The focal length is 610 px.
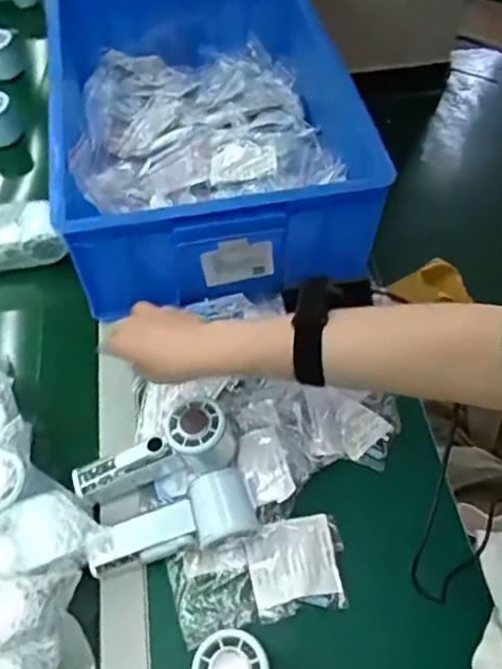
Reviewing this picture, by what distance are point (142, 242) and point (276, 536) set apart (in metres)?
0.318

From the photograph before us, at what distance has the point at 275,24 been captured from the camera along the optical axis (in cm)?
88.9

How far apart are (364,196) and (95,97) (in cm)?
40.0

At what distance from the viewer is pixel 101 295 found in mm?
674

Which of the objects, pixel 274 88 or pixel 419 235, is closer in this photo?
pixel 274 88

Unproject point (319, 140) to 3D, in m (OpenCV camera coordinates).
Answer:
(0.090, -0.255, 0.803)

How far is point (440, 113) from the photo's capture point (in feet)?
6.551

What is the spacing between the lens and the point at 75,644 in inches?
20.64

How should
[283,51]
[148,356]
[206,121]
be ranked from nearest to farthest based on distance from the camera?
1. [148,356]
2. [206,121]
3. [283,51]

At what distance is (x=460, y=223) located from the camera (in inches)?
64.95

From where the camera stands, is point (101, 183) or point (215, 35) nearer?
point (101, 183)

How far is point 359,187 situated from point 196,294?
0.220 meters

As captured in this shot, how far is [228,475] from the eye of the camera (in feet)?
1.839

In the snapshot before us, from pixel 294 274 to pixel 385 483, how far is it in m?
0.256

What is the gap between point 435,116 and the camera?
199.0 centimetres

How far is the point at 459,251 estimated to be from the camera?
1702mm

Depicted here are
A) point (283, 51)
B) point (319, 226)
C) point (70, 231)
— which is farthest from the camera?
point (283, 51)

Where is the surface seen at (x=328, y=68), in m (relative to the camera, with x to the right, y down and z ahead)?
(0.101, -0.351, 0.805)

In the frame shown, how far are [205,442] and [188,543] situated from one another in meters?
0.089

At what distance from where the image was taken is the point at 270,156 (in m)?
0.736

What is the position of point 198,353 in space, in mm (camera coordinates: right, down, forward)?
(-42, 15, 491)

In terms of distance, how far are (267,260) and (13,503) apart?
367 mm

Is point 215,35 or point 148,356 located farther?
point 215,35
